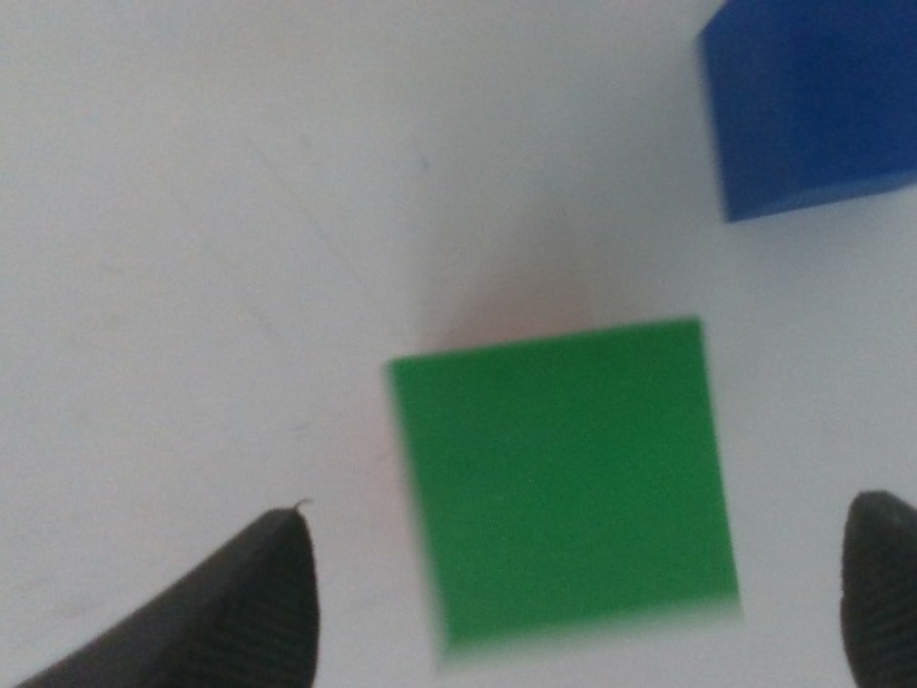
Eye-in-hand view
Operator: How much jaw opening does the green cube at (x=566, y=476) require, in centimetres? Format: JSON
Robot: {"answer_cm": 5.2}
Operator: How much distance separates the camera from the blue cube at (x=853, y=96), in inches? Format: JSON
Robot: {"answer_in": 7.3}
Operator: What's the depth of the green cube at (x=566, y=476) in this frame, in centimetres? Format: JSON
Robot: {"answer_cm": 14.3}
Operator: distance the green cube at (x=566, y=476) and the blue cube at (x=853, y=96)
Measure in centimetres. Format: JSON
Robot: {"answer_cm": 10.6}
